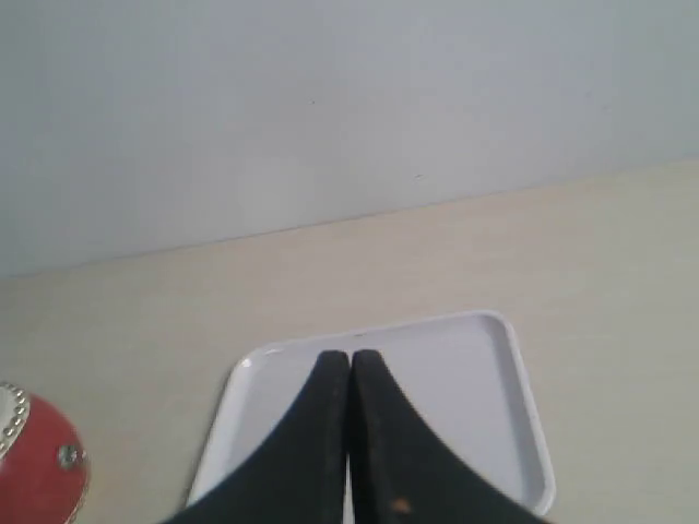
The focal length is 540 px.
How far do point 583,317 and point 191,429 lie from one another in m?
0.353

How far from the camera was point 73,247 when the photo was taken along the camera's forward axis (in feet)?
2.634

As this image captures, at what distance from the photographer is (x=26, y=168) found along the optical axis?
0.721 metres

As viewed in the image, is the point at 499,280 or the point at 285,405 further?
the point at 499,280

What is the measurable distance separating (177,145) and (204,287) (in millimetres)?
179

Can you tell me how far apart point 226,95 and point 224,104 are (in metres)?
0.012

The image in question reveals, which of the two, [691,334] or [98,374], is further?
[98,374]

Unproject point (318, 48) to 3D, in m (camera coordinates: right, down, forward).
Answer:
(-0.031, -0.201, 0.566)

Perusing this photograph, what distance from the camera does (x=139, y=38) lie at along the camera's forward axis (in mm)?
586

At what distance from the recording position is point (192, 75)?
60.4cm

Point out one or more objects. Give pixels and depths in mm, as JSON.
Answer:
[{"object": "drum", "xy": [38, 464], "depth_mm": 398}, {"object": "tray", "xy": [497, 394], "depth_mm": 409}]

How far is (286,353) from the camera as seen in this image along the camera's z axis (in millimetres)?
523

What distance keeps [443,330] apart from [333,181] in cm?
26.1

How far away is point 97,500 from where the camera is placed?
0.447 meters

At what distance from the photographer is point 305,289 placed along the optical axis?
60.5cm

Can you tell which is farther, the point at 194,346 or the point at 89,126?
the point at 89,126

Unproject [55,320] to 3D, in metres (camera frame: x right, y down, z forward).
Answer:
(-0.389, 0.107, 0.722)

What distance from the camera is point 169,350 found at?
0.588 meters
